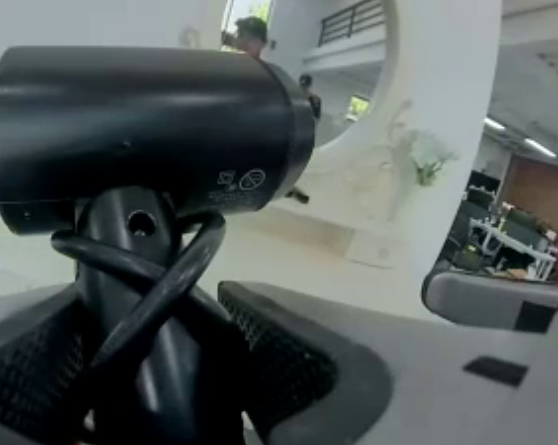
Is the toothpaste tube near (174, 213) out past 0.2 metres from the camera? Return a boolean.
No toothpaste tube visible.
What's the depth to the hair dryer near (147, 143)? [meters] A rough figure will do. Just the number.
0.09
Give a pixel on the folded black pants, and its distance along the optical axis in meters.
Not in frame.
